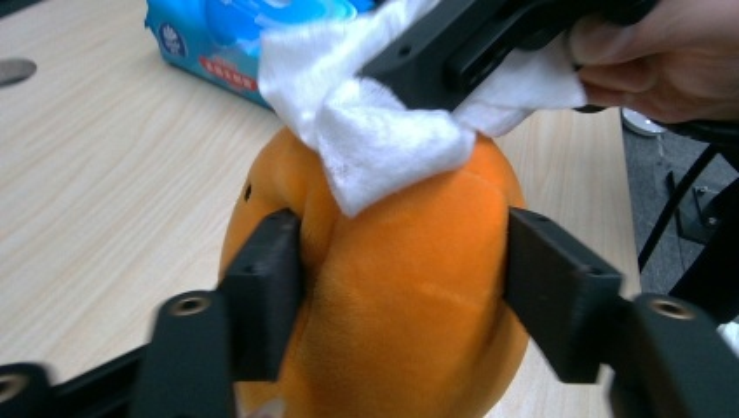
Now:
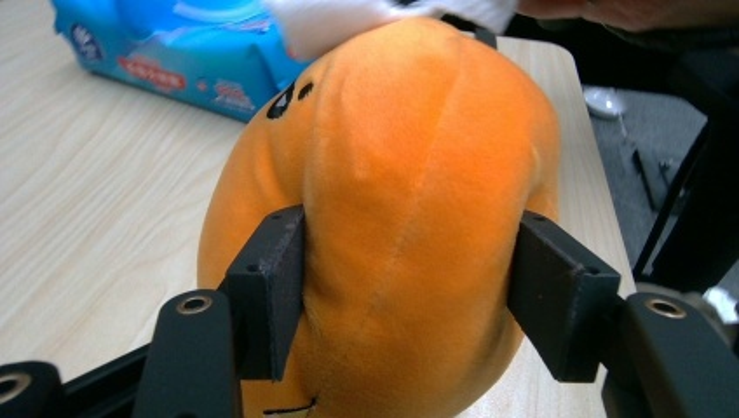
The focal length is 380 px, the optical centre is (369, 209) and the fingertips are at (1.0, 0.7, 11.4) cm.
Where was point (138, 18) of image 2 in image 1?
[224, 26]
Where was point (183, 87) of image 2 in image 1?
[254, 89]
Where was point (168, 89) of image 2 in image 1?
[240, 89]
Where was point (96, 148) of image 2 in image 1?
[176, 137]
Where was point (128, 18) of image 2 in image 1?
[214, 25]
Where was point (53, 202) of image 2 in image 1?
[141, 184]
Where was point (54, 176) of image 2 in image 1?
[142, 160]
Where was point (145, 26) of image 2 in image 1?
[229, 34]
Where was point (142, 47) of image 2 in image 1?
[224, 52]
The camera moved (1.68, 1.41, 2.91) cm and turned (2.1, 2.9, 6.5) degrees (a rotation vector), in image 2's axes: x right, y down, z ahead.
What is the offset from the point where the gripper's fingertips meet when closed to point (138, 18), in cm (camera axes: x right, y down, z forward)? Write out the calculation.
In image 1: (224, 26)
Lens distortion: small
Without the rotation = (224, 26) rotated by (-2.1, -2.9, -6.5) degrees = (185, 58)
Parallax in x = 185 - 138 = 47 px
Pixels from centre = 185 - 369 = -184 px
Depth = (focal length × move right - pixels from centre × move ahead) / parallax = (380 × 1.68 - (-184) × 2.91) / 47 = (638.4 - (-535.44)) / 47 = 1173.84 / 47 = 25.0 cm
Right of the camera ≈ -15.4 cm
Down from the camera ≈ -12.8 cm
Offset = (right, down, depth) - fingertips = (-15.4, -12.8, 25.0) - (1.0, 0.7, 11.4) = (-16.4, -13.5, 13.6) cm
Between the fingers? no
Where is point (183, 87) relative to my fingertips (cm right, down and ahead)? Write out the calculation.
In image 1: (254, 89)
Lens distortion: small
Without the rotation = (254, 89) rotated by (-2.1, -2.9, -6.5) degrees = (222, 117)
Parallax in x = 222 - 183 = 39 px
Pixels from centre = 222 - 369 = -147 px
Depth = (focal length × move right - pixels from centre × move ahead) / parallax = (380 × 1.68 - (-147) × 2.91) / 39 = (638.4 - (-427.77)) / 39 = 1066.17 / 39 = 27.3 cm
Right of the camera = (x - centre x) × depth / focal length = (183 - 369) × 27.3 / 380 = -13.4 cm
Down from the camera = (y - centre y) × depth / focal length = (87 - 209) × 27.3 / 380 = -8.8 cm
Offset = (right, down, depth) - fingertips = (-13.4, -8.8, 27.3) - (1.0, 0.7, 11.4) = (-14.4, -9.5, 15.9) cm
Between the fingers? no
